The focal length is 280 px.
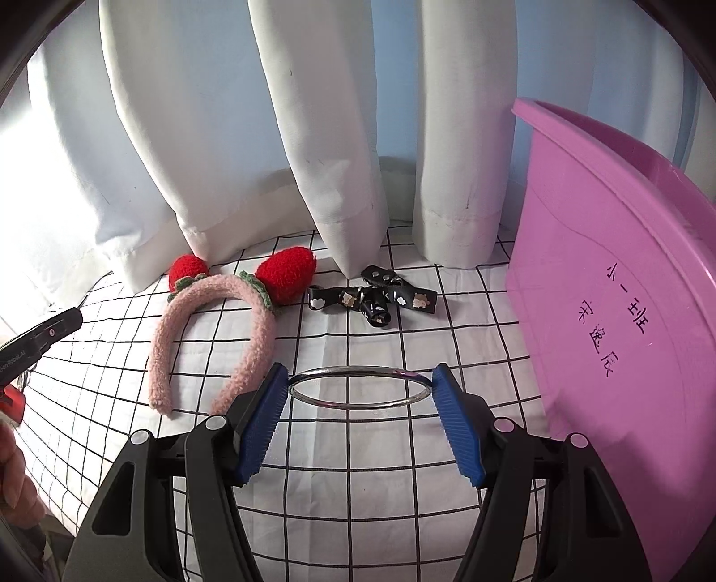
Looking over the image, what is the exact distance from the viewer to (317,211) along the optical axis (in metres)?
0.227

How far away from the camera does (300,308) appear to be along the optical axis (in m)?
0.260

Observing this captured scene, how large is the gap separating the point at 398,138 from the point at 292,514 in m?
0.346

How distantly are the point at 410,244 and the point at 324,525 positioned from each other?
0.283 m

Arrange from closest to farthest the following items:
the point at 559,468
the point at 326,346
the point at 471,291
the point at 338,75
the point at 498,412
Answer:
the point at 559,468 → the point at 338,75 → the point at 498,412 → the point at 326,346 → the point at 471,291

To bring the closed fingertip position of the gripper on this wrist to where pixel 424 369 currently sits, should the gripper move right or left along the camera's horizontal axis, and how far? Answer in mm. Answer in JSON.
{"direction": "right", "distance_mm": 49}

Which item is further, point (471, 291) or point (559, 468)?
point (471, 291)

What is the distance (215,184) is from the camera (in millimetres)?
237

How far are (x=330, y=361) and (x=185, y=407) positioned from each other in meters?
0.143

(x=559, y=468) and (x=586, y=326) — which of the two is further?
(x=586, y=326)

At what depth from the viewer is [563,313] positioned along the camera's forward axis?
145 mm

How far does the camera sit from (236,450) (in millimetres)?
67

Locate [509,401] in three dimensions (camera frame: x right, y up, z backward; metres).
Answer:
(0.118, -0.074, -0.187)

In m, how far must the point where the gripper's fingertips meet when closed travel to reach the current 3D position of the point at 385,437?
0.079

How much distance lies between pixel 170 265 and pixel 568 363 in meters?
0.460

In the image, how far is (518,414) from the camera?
0.179 metres

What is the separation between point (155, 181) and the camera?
0.653ft

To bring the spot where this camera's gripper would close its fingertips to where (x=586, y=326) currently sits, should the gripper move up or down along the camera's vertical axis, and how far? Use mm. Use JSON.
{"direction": "up", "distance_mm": 26}

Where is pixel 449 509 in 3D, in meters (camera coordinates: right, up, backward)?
(0.060, -0.137, -0.145)

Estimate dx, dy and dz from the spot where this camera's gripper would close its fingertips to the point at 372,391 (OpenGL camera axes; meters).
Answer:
(0.008, -0.028, -0.076)

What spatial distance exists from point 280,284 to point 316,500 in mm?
182

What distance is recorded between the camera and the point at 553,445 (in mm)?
64

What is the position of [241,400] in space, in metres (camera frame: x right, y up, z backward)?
(-0.041, -0.032, -0.086)

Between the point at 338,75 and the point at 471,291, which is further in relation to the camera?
the point at 471,291

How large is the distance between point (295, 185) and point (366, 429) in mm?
264

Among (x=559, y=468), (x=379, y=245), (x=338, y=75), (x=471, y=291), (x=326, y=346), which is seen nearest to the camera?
(x=559, y=468)

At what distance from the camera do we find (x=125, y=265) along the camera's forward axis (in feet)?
0.891
